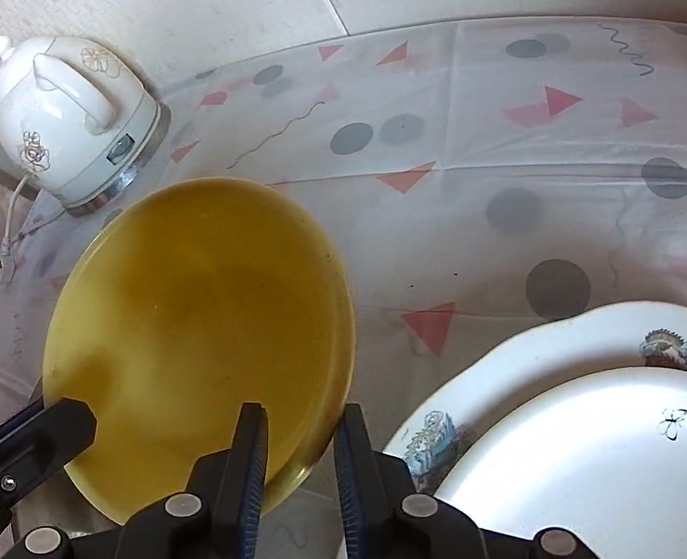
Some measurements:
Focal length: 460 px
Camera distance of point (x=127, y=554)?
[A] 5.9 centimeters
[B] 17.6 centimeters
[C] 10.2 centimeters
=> [A] 5.9 centimeters
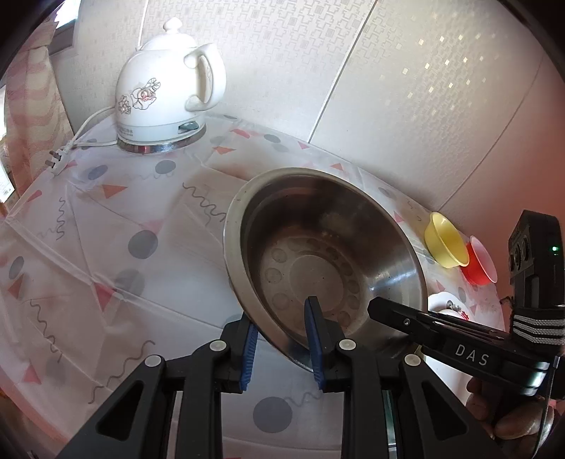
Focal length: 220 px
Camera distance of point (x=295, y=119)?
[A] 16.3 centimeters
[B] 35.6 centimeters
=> [B] 35.6 centimeters
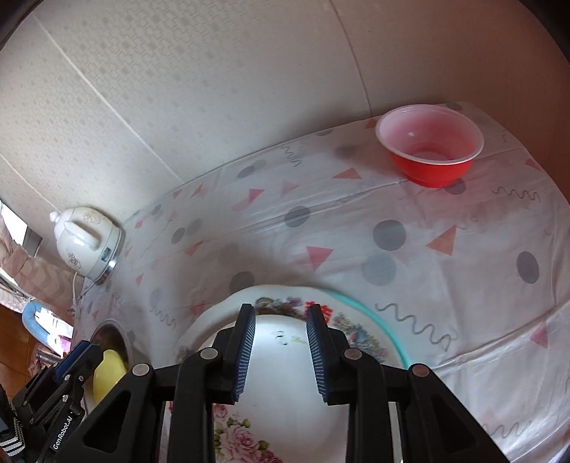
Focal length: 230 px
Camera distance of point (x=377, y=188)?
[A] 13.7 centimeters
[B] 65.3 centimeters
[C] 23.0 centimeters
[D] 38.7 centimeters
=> [C] 23.0 centimeters
